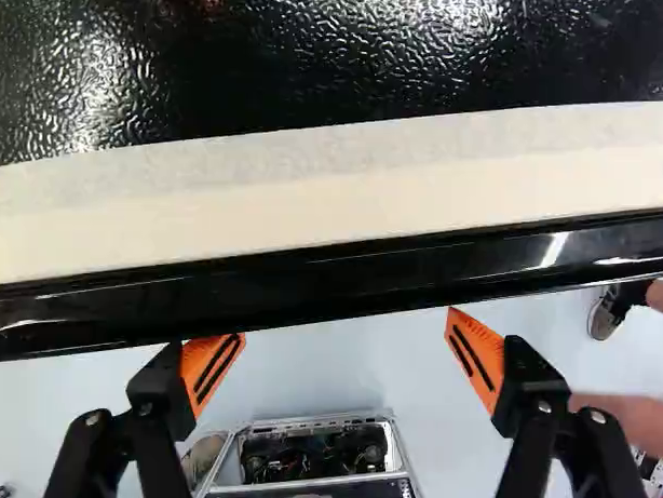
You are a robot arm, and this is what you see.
In the real scene, the point at [216, 478] and the point at [73, 384] are separated by 70 cm, point to point.
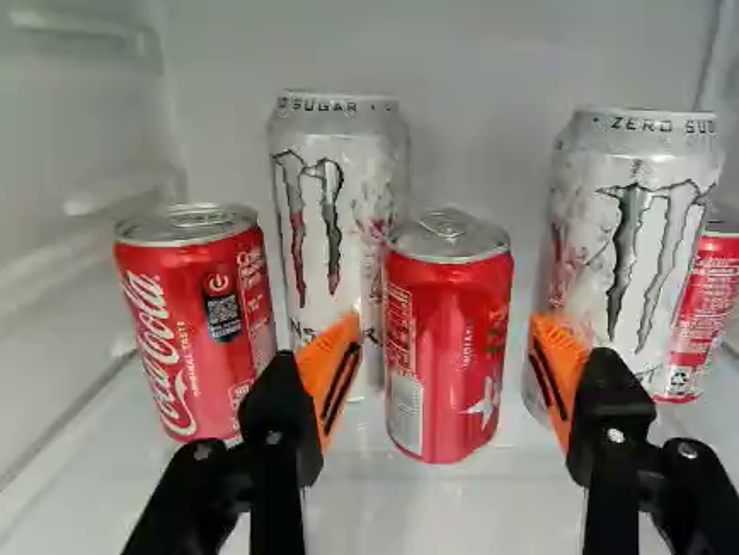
In the real scene, the point at [191, 186] and the point at [169, 368] are separated by 17 cm, point to point.
